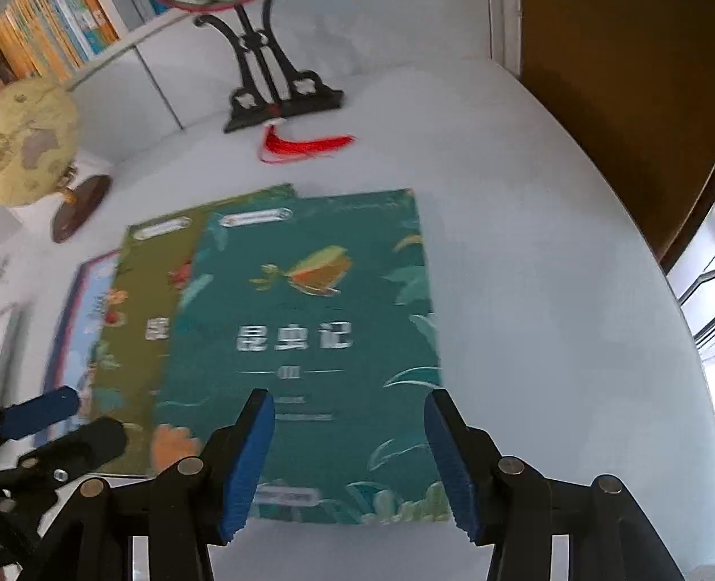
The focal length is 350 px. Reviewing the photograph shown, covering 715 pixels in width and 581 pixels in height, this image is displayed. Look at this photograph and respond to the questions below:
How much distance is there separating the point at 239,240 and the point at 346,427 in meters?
0.15

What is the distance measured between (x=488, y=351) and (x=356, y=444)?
0.09 metres

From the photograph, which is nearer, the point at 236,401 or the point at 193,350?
the point at 236,401

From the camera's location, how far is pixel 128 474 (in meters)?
0.16

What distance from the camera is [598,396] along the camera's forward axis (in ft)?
0.52

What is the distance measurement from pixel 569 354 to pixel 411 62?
0.43 m

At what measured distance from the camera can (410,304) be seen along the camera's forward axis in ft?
0.66

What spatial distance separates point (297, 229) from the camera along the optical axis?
246mm

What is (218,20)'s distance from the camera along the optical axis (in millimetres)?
281

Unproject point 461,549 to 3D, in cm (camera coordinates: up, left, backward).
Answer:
(-12.6, -5.3, -13.2)

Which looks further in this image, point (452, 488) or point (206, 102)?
point (206, 102)

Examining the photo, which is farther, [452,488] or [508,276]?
[508,276]

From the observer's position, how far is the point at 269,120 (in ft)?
1.26

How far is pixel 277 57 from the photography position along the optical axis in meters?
0.33

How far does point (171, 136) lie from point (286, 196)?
0.35 metres

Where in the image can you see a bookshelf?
(75, 19)

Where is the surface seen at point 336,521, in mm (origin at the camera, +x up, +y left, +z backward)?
(-108, 9, -139)

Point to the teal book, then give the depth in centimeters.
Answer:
(320, 338), 19.5 centimeters

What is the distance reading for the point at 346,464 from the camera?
0.15 metres
